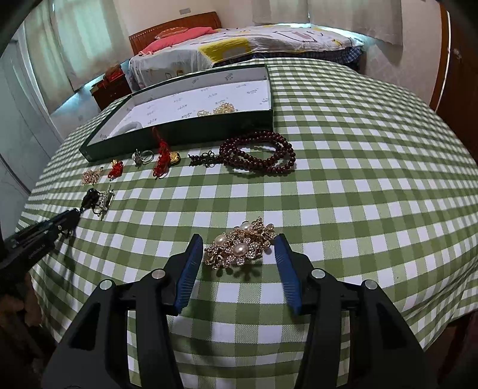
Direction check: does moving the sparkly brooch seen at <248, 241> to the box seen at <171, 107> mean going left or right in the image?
Left
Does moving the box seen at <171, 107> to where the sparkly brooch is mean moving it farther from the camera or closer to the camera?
Closer
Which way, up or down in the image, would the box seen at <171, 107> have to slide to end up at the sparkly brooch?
Down
